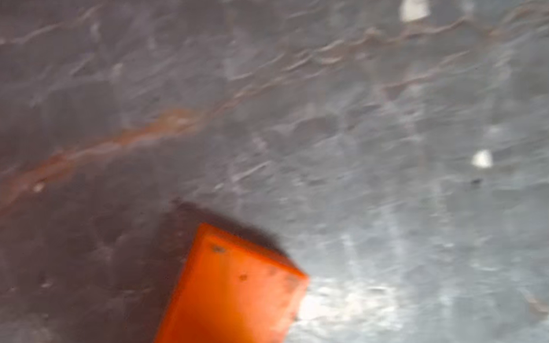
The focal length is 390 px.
Range to point (126, 271)?
Answer: 9.9cm
Range to point (177, 252)?
Answer: 10.3cm
Range to point (102, 75)?
Answer: 9.5cm
Range to point (461, 341)?
Answer: 12.9cm
Range to point (203, 147)?
Answer: 10.3cm
Range to point (404, 95)?
Answer: 11.7cm
Estimate depth: point (259, 109).
Answer: 10.7cm
